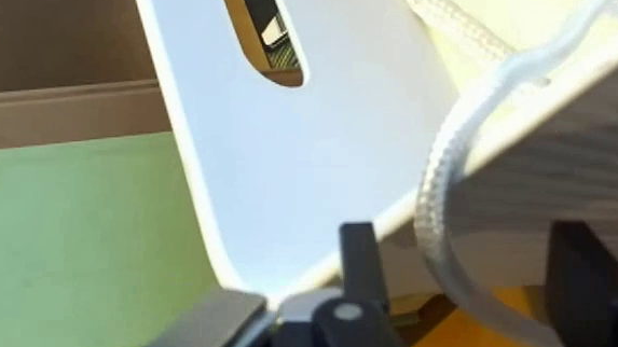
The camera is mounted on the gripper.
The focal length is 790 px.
Prompt: the camera and the square-cornered book near (45, 261) less than 10 inches apart?
A) Yes
B) No
Response: B)

Prompt: the camera and the surface at (248, 73) less than 4.7 inches apart?
A) No
B) Yes
Response: A)

Prompt: the camera and the surface at (54, 265) less than 20 inches apart?
A) Yes
B) No
Response: A)

Prompt: the camera and the surface at (437, 72) less than 6 inches apart?
A) Yes
B) No
Response: B)

Prompt: the camera and the white bin near (342, 148) less than 5 inches apart?
A) No
B) Yes
Response: A)

